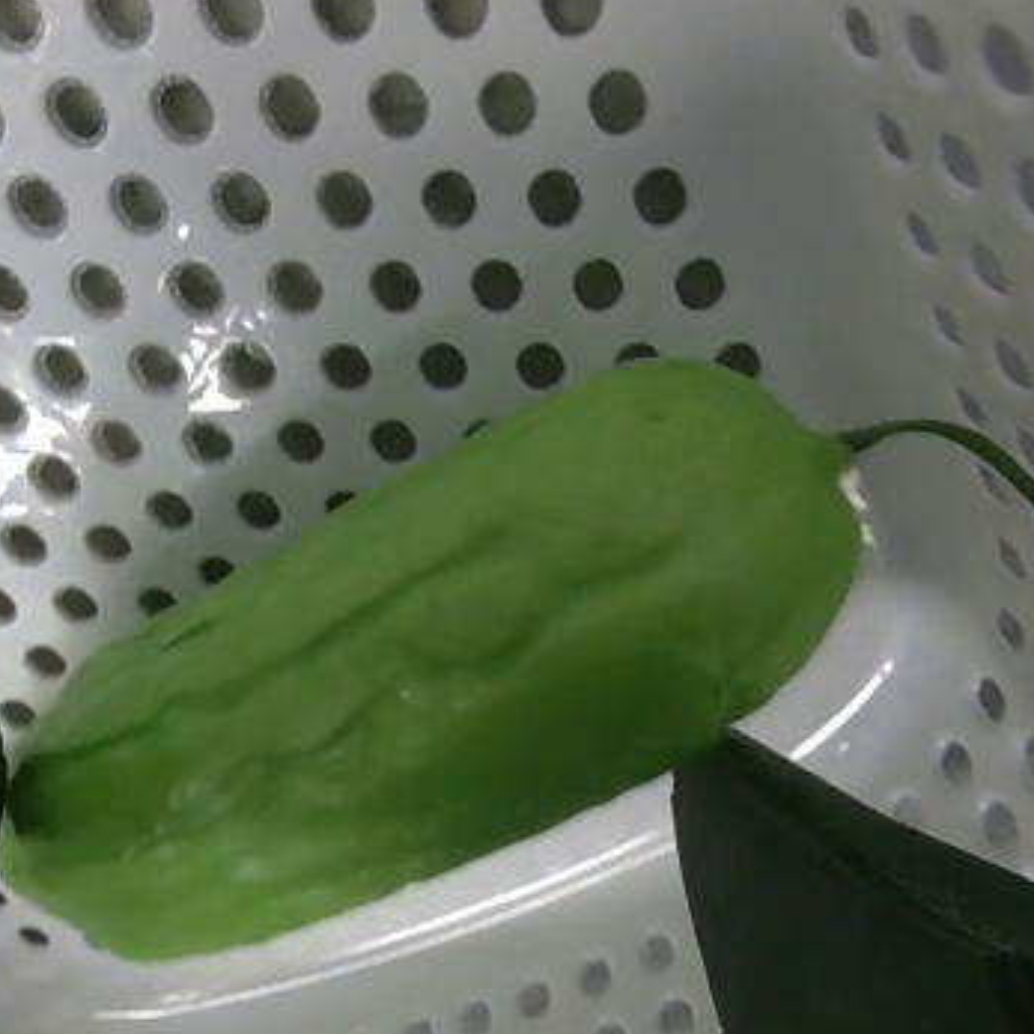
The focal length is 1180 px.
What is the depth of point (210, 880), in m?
0.131
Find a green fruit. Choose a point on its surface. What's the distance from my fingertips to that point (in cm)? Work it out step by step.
Where the fingertips would meet: pixel (329, 747), depth ≈ 14.9 cm
Green fruit: pixel (549, 609), depth ≈ 11.8 cm
Forward = object depth - fingertip depth = 11.8 - 14.9 = -3.1 cm
Right of the fingertips ≈ 2.3 cm
Down from the fingertips ≈ -1.8 cm
Straight-line distance = sqrt(forward^2 + right^2 + down^2) = sqrt((-3.1)^2 + 2.3^2 + (-1.8)^2) = 4.3 cm
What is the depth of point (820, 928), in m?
0.100
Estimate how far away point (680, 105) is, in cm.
12.9
